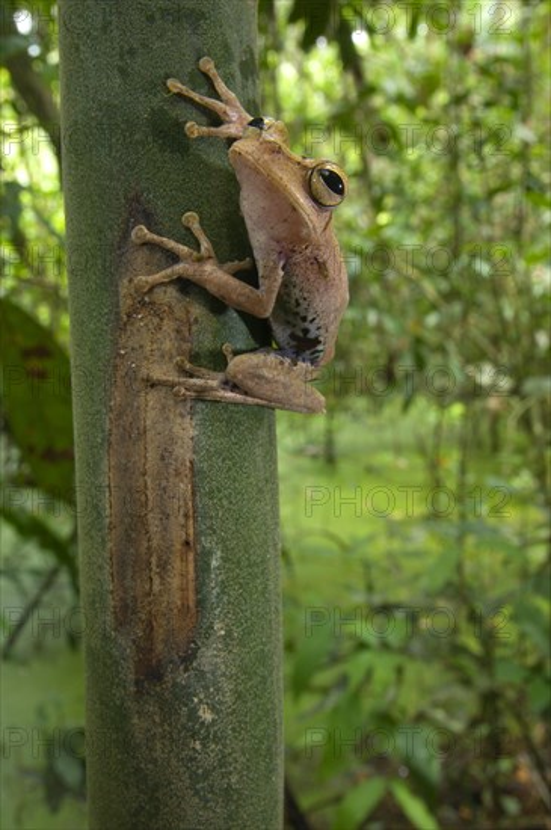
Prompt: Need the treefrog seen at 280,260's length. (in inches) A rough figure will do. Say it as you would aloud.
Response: three inches

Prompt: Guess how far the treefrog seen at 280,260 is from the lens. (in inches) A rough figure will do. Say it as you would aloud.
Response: eleven inches

